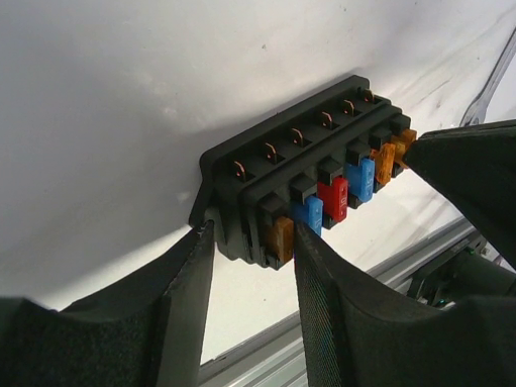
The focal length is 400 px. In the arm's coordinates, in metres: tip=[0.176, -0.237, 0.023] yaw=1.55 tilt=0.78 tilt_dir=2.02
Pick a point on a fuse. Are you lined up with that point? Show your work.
Fuse: pixel (332, 195)
Going straight down, the gripper lands at: (236, 227)
Gap right in the picture ≈ 0.036 m
Gap up in the picture ≈ 0.006 m
Picture right, in the arm's axes = (cos(yaw), sin(yaw)) = (cos(1.55), sin(1.55)) = (0.021, 1.000)
Picture up, in the arm's axes = (-sin(yaw), cos(yaw)) = (-1.000, 0.021)
Move = gap right · picture right + gap up · picture up = 0.036 · (0.021, 1.000) + 0.006 · (-1.000, 0.021) = (-0.005, 0.036) m
New position = tip + move = (0.176, -0.237) + (-0.005, 0.036) = (0.171, -0.201) m
Distance to move = √((-0.005)² + 0.036²) = 0.036 m
Lined up (within 0.02 m)? 0.036 ≥ 0.02, so no
